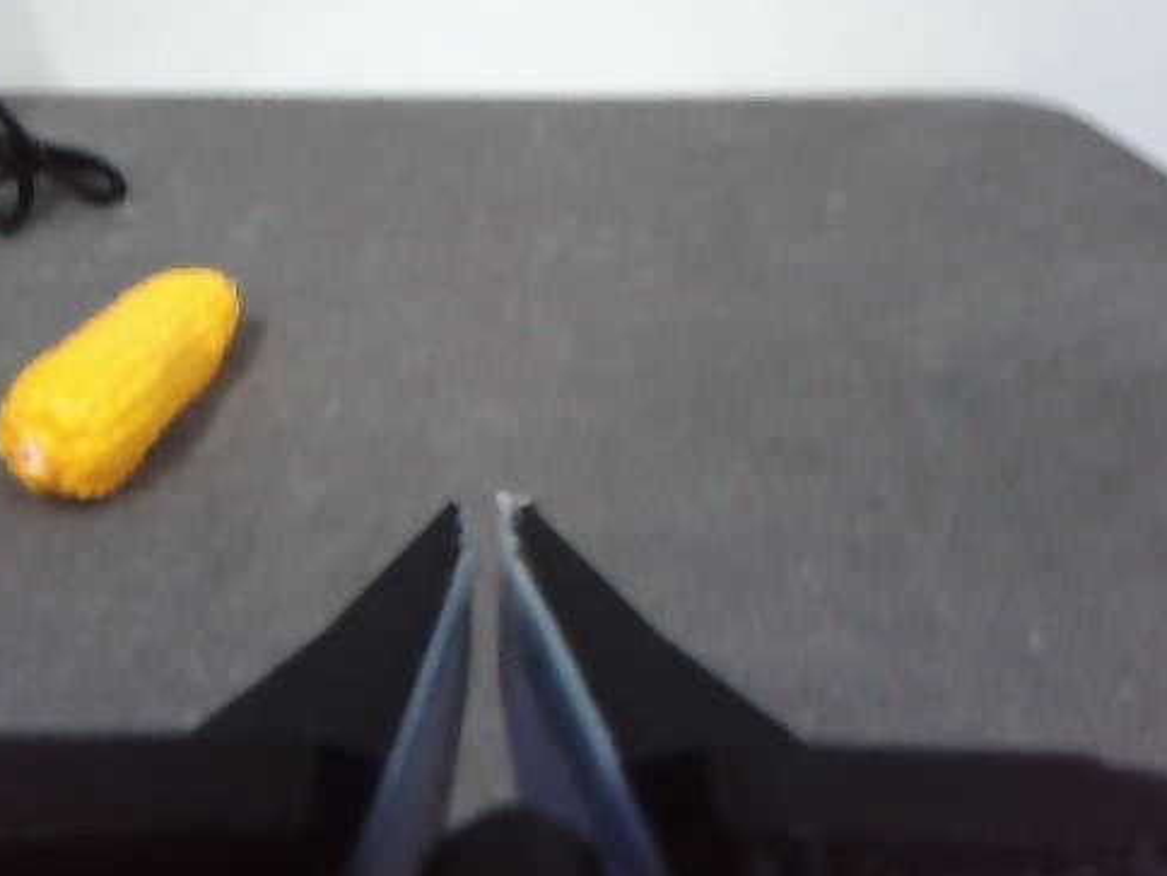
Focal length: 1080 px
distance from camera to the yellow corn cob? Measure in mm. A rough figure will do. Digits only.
341
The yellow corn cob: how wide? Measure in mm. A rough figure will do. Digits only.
44
